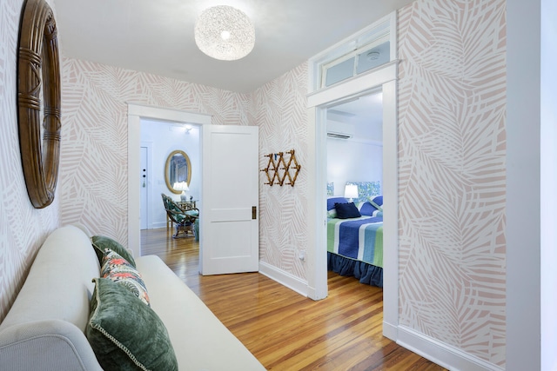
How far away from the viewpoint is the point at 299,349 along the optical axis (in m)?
2.02

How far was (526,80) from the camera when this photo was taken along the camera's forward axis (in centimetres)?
125

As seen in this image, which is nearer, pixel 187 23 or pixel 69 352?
pixel 69 352

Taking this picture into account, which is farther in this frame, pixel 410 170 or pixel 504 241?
pixel 410 170

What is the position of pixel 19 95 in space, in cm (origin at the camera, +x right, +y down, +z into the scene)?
(-96, -34, 98)

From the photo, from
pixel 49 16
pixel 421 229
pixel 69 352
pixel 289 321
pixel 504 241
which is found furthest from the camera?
pixel 289 321

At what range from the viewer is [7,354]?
562 mm

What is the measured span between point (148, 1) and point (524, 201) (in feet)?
8.89

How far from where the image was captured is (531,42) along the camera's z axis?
48.3 inches

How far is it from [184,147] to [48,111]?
6.64 metres

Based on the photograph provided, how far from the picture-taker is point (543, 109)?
1255mm

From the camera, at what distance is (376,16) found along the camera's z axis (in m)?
2.24

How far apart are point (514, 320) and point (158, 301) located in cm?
193

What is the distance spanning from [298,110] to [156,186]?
6.07m

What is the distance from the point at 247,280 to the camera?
139 inches

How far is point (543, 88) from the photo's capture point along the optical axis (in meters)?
1.25

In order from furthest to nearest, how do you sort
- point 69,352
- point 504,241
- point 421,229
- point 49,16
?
point 421,229 → point 504,241 → point 49,16 → point 69,352

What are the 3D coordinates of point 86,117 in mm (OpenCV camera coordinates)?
(-2164, -766, 2996)

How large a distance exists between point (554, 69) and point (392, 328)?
2.02 meters

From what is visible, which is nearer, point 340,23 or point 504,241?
point 504,241

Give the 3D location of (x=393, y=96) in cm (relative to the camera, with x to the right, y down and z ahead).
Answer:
(94, -73, 215)

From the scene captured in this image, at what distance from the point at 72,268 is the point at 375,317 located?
96.5 inches

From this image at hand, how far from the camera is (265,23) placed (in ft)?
7.56
